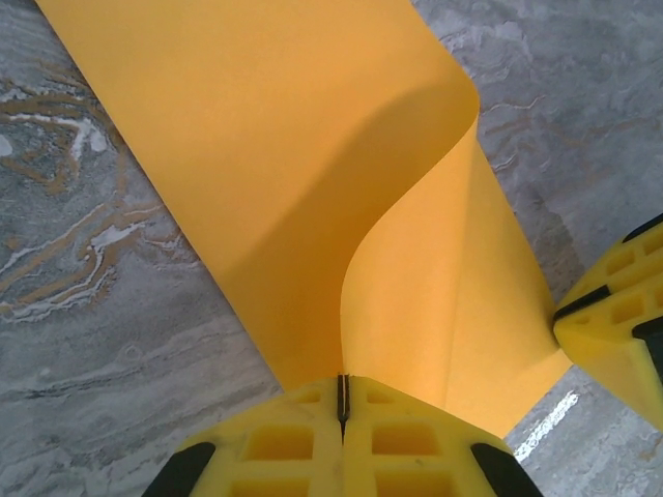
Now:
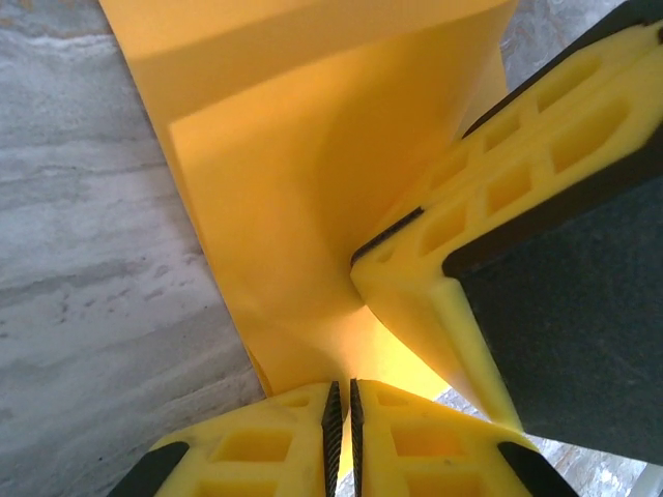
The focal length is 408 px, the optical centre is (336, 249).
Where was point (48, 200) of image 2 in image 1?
[205, 356]
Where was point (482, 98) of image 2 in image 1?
[496, 209]
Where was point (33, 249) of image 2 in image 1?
[200, 388]
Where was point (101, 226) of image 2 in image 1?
[235, 366]
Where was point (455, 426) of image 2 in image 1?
on the gripper
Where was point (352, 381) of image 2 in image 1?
on the gripper
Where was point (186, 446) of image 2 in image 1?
on the gripper
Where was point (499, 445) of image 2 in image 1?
on the gripper
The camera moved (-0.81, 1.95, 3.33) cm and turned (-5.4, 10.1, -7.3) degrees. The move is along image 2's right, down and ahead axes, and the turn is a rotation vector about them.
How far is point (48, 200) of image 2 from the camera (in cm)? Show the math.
In image 1: (205, 356)
Lens distortion: small
With the camera's turn undone = (205, 356) rotated by (5.4, -10.1, 7.3) degrees = (112, 299)
Disparity in y = 299 - 200 = 99 px
Pixels from centre = 299 - 249 = 50 px
Depth = (focal length × move down - pixels from centre × move ahead) / disparity = (408 × 1.95 - 50 × 3.33) / 99 = (795.6 - 166.5) / 99 = 629.1 / 99 = 6.4 cm
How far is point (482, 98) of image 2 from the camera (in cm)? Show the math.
In image 1: (496, 209)
Lens distortion: small
With the camera's turn undone = (496, 209) rotated by (5.4, -10.1, 7.3) degrees = (425, 188)
Disparity in y = 188 - 98 = 90 px
Pixels from centre = 188 - 249 = -61 px
Depth = (focal length × move down - pixels from centre × move ahead) / disparity = (408 × 1.95 - (-61) × 3.33) / 90 = (795.6 - (-203.13)) / 90 = 998.73 / 90 = 11.1 cm
